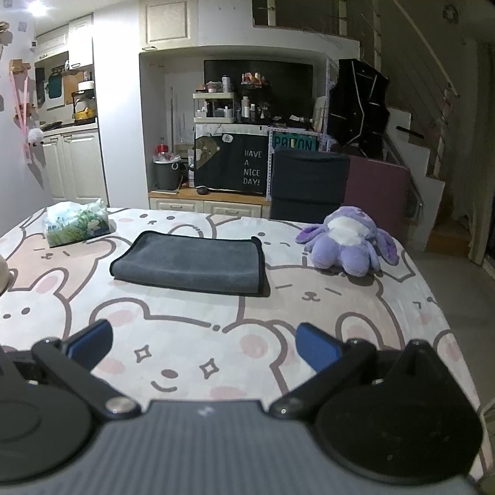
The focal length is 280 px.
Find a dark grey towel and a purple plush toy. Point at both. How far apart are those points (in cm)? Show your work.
Dark grey towel: pixel (158, 260), depth ≈ 59.7 cm
Purple plush toy: pixel (347, 236), depth ≈ 56.7 cm
Gap in the image plane ≈ 41.3 cm
Depth gap = 59.7 - 56.7 = 3.0 cm
Straight-line distance = √(gap in the image plane² + depth gap²) = √(41.3² + 3.0²) = 41.4 cm
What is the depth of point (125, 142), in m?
2.224
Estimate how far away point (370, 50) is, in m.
1.385
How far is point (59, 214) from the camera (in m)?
0.674
